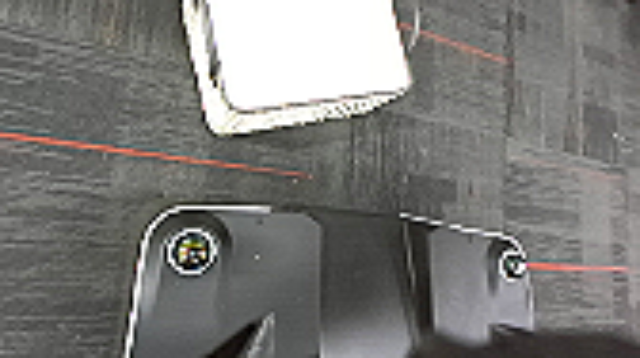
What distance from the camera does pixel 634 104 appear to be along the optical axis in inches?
53.95

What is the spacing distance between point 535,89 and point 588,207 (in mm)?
457

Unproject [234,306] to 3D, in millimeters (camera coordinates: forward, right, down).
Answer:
(429, -102, 149)

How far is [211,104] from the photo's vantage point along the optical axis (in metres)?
0.63

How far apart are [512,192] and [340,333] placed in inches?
31.74

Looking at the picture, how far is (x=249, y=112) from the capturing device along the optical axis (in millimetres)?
568

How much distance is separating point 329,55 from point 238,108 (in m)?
0.20

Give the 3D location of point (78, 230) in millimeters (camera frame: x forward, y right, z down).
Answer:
(599, -419, 74)

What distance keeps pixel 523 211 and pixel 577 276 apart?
321mm

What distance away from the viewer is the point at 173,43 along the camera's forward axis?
0.69m

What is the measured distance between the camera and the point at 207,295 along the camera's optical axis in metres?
0.41

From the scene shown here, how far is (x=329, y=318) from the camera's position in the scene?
1.650 ft

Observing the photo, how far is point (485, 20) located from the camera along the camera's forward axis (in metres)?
1.06

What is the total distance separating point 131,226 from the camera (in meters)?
0.63

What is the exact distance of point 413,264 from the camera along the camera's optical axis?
583 millimetres

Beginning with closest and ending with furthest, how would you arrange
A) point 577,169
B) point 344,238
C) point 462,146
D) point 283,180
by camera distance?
point 344,238
point 283,180
point 462,146
point 577,169

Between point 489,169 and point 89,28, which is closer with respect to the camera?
point 89,28

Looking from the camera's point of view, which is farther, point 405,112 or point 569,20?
point 569,20

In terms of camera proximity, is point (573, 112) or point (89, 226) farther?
point (573, 112)

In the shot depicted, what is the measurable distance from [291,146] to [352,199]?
19.6 cm

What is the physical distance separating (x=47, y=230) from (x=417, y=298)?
63.8 centimetres

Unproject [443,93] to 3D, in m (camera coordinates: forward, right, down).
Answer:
(0.968, 0.364, -0.270)

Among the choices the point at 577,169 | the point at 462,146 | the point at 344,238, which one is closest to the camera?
the point at 344,238
